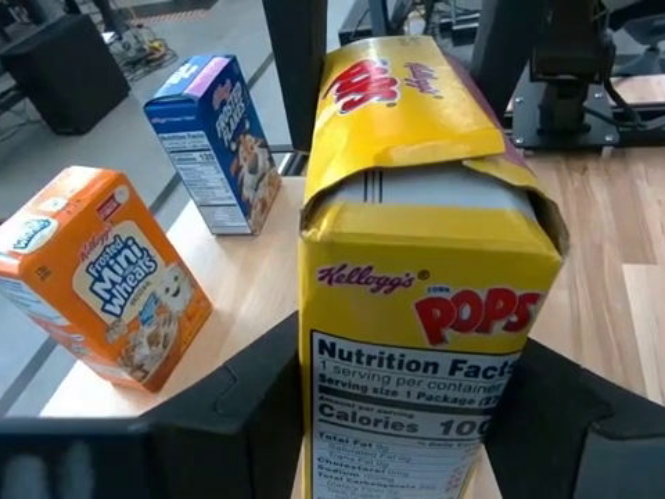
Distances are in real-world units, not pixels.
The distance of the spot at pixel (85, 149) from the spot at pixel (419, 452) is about 340 centimetres.
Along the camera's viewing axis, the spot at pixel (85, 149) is 299 centimetres out.
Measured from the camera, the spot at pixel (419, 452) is 9 centimetres away.
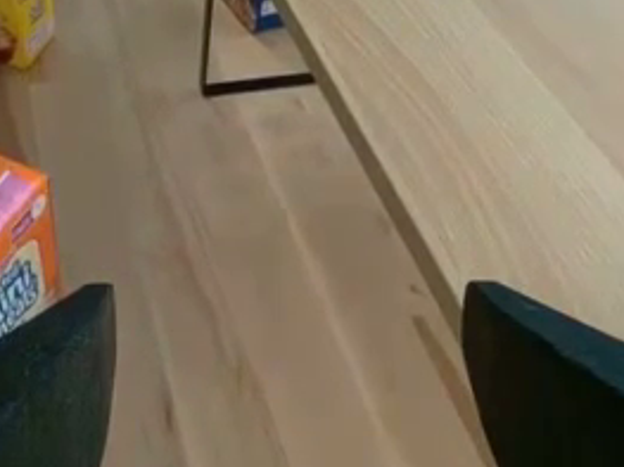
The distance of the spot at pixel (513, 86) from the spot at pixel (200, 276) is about 19 centimetres.
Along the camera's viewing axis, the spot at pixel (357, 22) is 34 centimetres out.
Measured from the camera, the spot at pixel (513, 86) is 33 centimetres away.
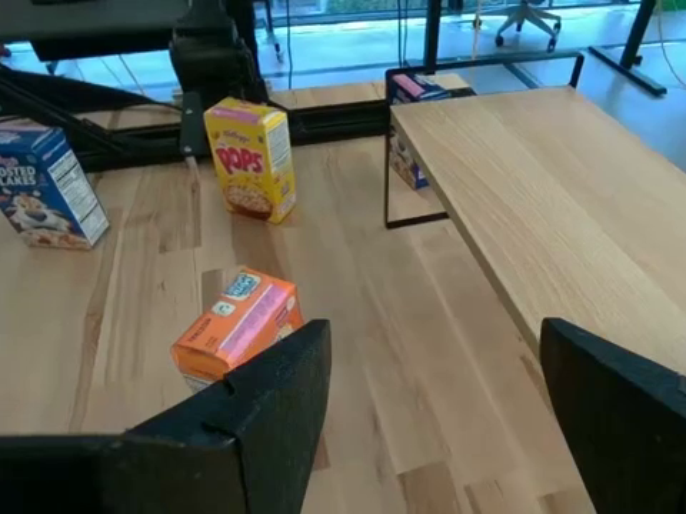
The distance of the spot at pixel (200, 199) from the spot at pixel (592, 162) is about 44 centimetres.
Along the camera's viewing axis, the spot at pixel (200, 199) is 59 centimetres out.
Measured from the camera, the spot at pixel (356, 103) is 72 centimetres away.
